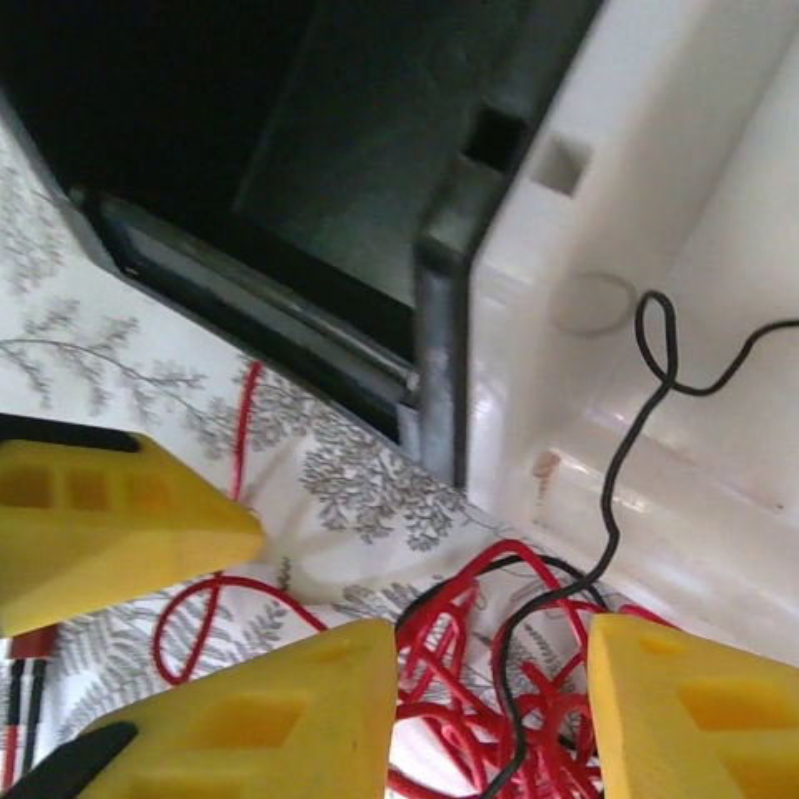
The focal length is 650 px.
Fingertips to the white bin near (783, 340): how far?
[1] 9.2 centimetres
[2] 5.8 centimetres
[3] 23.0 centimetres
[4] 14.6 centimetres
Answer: 1
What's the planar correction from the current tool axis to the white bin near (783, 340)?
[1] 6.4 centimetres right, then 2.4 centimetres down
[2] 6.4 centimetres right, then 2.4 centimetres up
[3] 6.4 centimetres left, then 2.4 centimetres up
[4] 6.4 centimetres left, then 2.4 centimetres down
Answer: 2
